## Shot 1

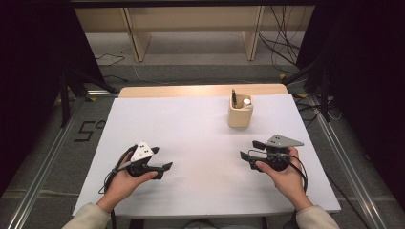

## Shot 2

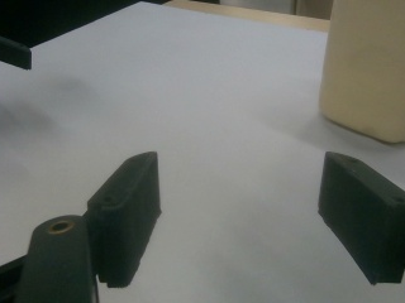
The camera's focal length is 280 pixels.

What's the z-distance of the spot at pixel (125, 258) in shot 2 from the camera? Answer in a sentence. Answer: It's roughly 7.0 cm from the lens.
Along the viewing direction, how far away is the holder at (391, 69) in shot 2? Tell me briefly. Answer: Estimated at 17.3 cm.
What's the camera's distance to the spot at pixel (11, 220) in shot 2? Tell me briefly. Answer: About 22.1 cm.
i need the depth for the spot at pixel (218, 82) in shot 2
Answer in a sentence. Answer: The depth is 32.1 cm.
